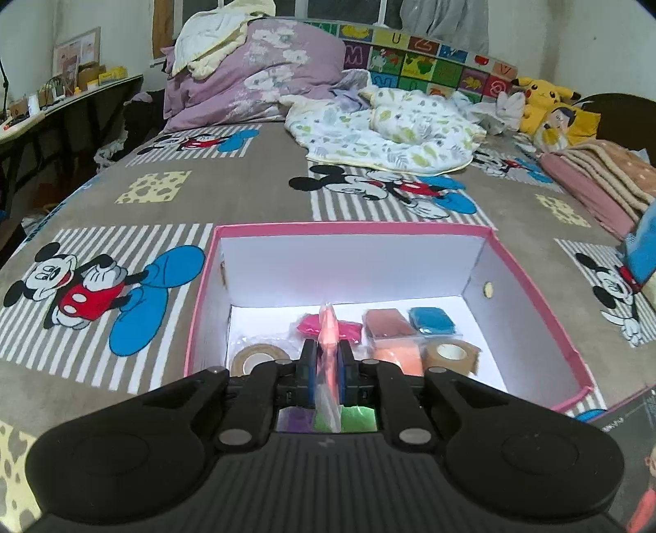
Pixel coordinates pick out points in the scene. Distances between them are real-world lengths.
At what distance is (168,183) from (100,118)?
55.01 inches

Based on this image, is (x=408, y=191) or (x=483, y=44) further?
(x=483, y=44)

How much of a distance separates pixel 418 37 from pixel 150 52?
138.6 cm

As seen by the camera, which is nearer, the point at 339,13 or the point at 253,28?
the point at 253,28

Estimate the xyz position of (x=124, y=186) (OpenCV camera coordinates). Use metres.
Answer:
(-0.445, -0.193, 0.555)

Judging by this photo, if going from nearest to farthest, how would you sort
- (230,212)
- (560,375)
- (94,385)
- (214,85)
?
(560,375)
(94,385)
(230,212)
(214,85)

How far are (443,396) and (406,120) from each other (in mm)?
811

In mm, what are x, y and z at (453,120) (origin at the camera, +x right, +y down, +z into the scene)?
(345, -410, 699)

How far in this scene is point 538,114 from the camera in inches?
46.22

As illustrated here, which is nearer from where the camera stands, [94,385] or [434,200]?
[94,385]

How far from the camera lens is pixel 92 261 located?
36.5cm

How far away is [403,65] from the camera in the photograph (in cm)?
127.6

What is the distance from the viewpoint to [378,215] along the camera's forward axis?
50.1cm

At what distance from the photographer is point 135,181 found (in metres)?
0.576

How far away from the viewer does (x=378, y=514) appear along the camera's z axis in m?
0.038

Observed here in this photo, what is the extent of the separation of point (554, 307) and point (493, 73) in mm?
1587

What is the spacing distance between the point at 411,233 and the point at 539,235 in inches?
16.66

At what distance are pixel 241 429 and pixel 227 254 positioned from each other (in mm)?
236

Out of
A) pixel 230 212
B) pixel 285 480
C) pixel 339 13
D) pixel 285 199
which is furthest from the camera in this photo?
pixel 339 13

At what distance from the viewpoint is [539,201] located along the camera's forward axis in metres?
0.651

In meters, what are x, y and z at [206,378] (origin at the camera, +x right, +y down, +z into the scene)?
(-0.038, 0.034, 0.090)

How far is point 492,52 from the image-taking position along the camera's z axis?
3.910 ft

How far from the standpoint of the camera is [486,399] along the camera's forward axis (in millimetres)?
71
